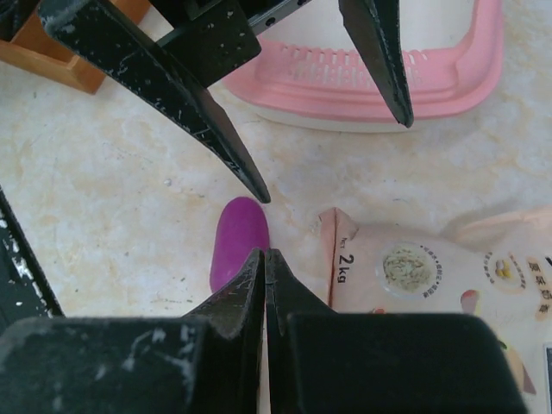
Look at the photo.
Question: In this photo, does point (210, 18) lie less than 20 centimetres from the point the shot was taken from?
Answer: yep

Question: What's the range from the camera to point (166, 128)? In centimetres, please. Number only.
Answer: 40.3

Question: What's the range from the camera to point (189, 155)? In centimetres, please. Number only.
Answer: 39.1

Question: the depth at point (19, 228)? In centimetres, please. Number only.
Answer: 37.7

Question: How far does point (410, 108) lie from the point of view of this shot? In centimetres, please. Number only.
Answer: 16.4

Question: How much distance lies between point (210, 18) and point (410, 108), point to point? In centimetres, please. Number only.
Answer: 10.3

